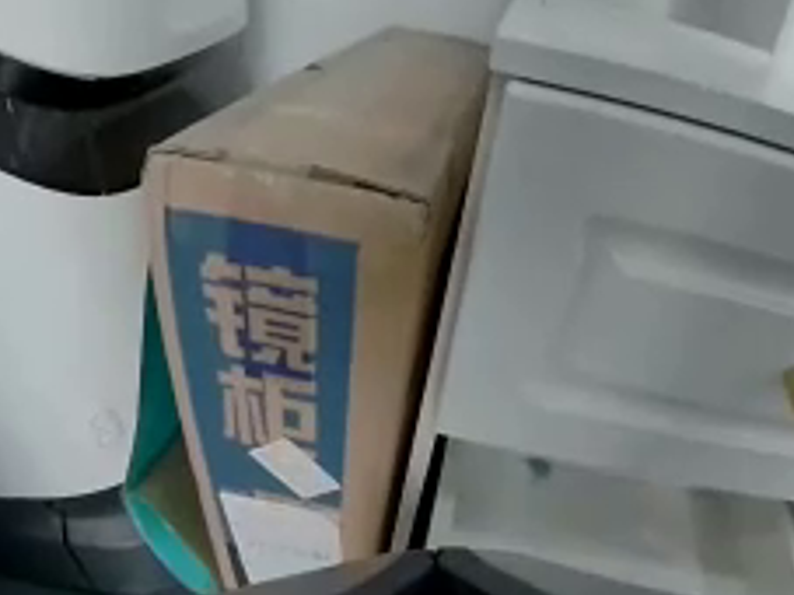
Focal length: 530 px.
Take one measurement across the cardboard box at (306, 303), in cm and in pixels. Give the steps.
Real size ~ 15.6 cm
Endpoints: (157, 271), (430, 331)
Size in the image = sqrt((430 - 157)**2 + (331 - 271)**2) = 280 px
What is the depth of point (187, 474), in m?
0.51
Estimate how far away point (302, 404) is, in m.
0.32
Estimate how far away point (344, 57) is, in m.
0.48
